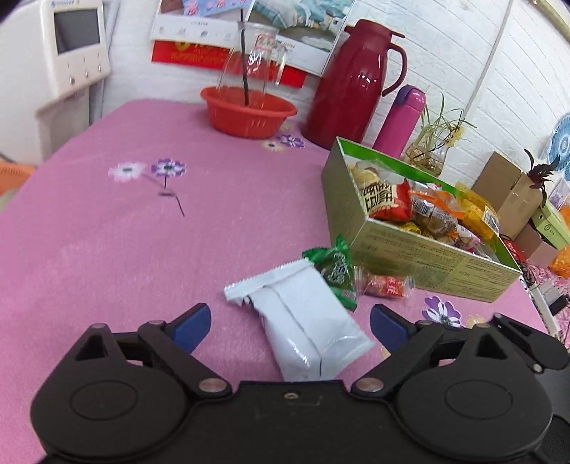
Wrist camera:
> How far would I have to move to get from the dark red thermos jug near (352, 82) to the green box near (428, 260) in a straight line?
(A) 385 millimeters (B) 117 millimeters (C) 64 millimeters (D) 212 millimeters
(A)
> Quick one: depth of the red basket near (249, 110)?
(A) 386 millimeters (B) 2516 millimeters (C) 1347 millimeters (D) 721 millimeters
(A)
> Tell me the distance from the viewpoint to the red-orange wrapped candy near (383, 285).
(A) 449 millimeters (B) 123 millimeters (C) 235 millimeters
(C)
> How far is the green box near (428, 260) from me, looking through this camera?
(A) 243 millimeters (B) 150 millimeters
(A)
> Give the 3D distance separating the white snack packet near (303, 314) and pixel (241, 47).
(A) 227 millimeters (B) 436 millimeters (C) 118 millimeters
(B)
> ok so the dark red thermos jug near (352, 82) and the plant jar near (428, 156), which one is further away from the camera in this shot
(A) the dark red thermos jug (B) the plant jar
(B)
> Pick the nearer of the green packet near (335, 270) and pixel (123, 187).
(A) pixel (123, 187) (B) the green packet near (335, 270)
(B)
